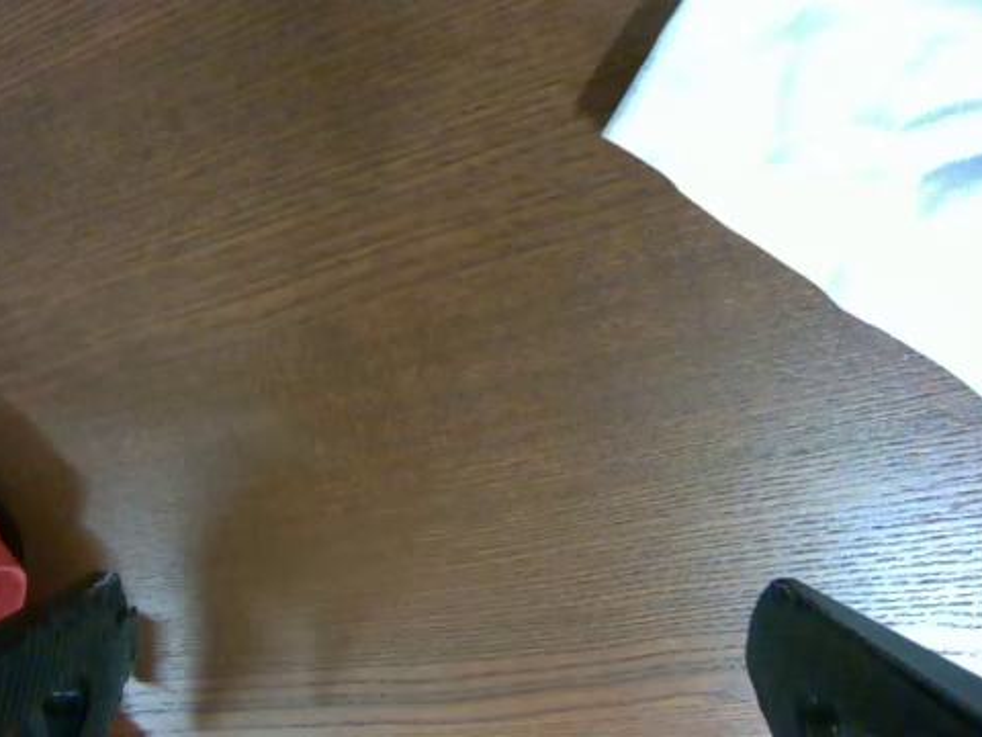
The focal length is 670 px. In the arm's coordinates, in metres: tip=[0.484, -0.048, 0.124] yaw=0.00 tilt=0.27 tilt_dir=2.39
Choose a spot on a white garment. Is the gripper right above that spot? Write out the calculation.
White garment: at (876, 129)
Spot straight below the gripper: (521, 378)
Error right in the image ≈ 0.092 m
Error up in the image ≈ 0.075 m
Image right, in the arm's axes = (cos(yaw), sin(yaw)) = (cos(0.00), sin(0.00)) = (1.000, 0.000)
Image up, in the arm's axes = (-sin(yaw), cos(yaw)) = (0.000, 1.000)
Move = error right × image right + error up × image up = 0.092 × (1.000, 0.000) + 0.075 × (0.000, 1.000) = (0.092, 0.075) m
Goal = tip + move = (0.484, -0.048) + (0.092, 0.075) = (0.576, 0.027) m
Length of the move = √(0.092² + 0.075²) = 0.119 m
Lined up (within 0.02 m)? 0.119 ≥ 0.02, so no
